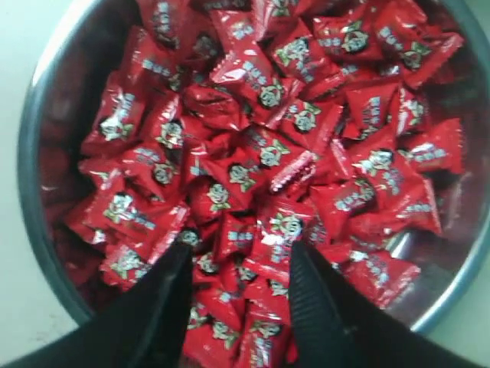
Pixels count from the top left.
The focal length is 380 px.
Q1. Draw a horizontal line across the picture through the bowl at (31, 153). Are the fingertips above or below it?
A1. In the picture, the fingertips are below the bowl at (31, 153).

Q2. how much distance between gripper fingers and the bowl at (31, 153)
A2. 115 millimetres, roughly.

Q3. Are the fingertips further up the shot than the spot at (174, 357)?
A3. Yes.

